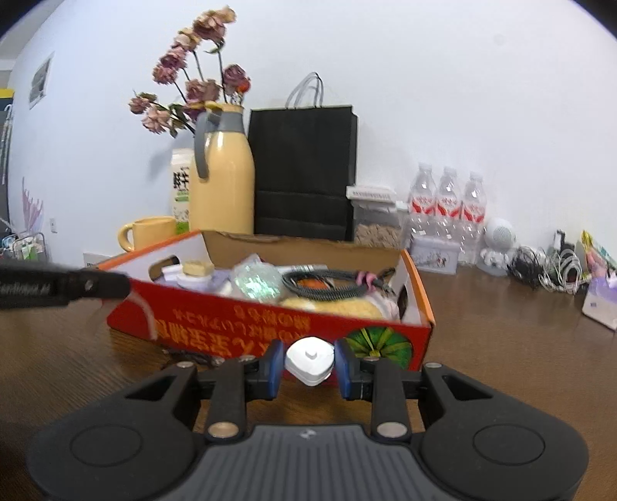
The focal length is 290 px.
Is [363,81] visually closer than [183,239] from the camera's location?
No

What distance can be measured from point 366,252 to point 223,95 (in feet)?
1.57

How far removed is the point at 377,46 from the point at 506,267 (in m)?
0.64

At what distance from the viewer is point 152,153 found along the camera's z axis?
80.6cm

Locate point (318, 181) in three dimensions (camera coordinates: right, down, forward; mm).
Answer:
(20, -205, 587)

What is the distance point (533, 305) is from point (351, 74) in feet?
2.17

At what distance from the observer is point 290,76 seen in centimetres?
61.9

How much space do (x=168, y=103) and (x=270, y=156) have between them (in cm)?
49.0

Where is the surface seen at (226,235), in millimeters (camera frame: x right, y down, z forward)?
(-133, -68, 443)

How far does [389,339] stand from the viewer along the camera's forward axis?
19.3 cm

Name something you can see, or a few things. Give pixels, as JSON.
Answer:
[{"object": "cable", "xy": [193, 356]}]

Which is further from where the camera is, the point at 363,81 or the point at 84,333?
the point at 363,81

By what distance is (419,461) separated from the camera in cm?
4.5

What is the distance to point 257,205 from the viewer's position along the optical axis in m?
0.64

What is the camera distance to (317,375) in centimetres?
12.6

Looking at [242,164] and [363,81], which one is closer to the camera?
[242,164]

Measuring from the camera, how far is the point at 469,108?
52.7 cm

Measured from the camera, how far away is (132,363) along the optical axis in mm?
221
